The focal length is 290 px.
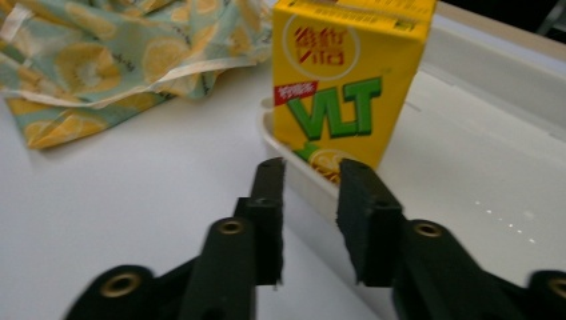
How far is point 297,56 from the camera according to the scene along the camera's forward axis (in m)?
0.13

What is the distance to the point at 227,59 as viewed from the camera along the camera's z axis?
21.2 cm

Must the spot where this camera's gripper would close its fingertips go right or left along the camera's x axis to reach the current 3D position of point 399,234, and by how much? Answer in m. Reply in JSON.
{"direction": "right", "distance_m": 0.021}

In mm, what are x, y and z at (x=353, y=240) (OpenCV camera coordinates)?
(21, 24, 86)

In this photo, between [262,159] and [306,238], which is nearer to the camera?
[306,238]

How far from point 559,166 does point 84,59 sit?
1.165 feet

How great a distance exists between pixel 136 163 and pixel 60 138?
57 millimetres

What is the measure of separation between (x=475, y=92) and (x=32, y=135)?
0.35 m

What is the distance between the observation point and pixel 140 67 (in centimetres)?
23.0

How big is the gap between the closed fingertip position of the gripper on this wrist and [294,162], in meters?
0.05

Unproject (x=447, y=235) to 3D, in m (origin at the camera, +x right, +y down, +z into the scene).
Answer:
(0.038, 0.017, 0.066)

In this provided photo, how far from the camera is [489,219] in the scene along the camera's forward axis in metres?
0.18

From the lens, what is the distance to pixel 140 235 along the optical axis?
0.17m

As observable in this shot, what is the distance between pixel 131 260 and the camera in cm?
16.4

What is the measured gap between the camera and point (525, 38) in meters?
0.35

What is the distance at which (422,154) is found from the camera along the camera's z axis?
0.21m

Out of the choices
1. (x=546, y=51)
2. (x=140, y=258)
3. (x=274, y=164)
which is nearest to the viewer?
(x=274, y=164)

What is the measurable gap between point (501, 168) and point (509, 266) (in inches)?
2.94

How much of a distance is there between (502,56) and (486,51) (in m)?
0.01

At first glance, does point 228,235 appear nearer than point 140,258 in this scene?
Yes

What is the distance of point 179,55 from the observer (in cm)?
22.5

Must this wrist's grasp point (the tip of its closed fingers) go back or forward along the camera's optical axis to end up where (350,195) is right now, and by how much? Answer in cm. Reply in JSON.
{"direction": "back", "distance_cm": 2.2}

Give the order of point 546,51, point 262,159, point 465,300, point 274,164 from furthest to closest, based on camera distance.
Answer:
point 546,51 > point 262,159 > point 274,164 > point 465,300

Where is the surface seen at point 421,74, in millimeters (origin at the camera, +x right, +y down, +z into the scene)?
(132, -82, 275)

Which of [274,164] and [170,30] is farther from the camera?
[170,30]

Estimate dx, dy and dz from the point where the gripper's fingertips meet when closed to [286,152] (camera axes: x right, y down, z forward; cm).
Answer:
(-0.7, -1.1, 5.2)

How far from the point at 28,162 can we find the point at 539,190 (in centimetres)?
35.6
